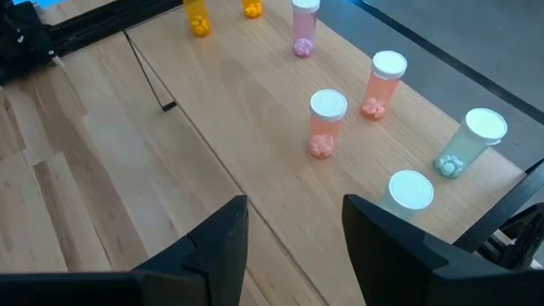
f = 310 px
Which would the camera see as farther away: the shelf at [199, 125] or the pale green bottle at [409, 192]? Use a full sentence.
Of the shelf at [199, 125] and the pale green bottle at [409, 192], the camera is farther from the shelf.
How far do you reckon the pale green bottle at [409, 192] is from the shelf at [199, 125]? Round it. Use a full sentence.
Taking depth into account, the pale green bottle at [409, 192] and the shelf at [199, 125] are 0.19 meters apart.
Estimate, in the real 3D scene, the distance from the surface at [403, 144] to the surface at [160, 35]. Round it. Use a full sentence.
The direct distance between the surface at [403, 144] and the surface at [160, 35] works out to 0.30 meters.
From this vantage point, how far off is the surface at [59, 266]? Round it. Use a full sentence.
Seen from the camera, the surface at [59, 266] lies at a depth of 0.38 meters.
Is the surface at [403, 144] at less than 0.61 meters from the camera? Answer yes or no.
yes
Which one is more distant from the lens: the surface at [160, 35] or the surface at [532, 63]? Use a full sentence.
Of the surface at [160, 35] and the surface at [532, 63], the one sitting further away is the surface at [532, 63].
